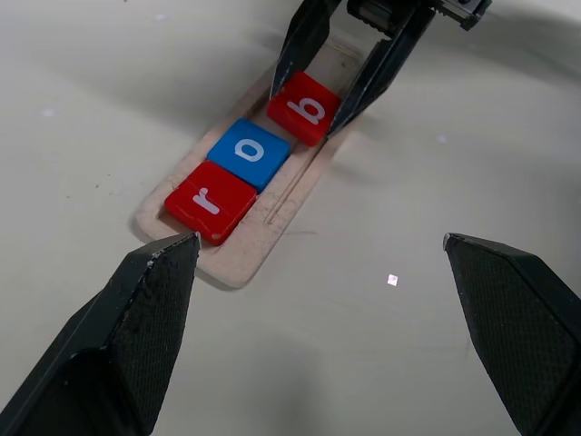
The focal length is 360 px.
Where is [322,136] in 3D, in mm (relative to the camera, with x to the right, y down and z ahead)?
(16, -42, 182)

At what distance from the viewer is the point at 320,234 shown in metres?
0.166

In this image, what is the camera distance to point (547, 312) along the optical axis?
62 millimetres

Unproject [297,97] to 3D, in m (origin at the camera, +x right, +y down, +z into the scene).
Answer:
(0.004, -0.062, 0.182)

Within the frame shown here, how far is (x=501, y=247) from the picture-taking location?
83 millimetres

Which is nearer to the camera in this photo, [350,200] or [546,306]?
[546,306]

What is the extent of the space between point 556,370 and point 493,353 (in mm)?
19

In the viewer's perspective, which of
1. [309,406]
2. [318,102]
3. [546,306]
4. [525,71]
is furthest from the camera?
[525,71]

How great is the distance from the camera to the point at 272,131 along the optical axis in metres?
0.187

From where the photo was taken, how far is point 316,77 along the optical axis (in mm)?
204

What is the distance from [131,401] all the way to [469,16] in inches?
7.13

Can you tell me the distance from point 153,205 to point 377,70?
0.122 meters

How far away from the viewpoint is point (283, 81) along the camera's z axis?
0.600 ft

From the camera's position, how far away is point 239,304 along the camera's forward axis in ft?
0.479

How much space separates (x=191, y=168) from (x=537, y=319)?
14.5 centimetres

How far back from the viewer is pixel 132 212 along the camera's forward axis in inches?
6.04

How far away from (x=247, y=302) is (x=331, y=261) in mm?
42

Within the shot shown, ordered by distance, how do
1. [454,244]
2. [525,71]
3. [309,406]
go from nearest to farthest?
[454,244]
[309,406]
[525,71]

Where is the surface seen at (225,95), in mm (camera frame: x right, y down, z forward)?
(-34, -66, 189)

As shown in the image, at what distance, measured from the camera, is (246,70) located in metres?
0.197

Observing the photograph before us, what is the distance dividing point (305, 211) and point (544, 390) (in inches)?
4.67

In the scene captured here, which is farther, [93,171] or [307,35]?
[307,35]

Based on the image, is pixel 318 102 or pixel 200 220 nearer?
pixel 200 220
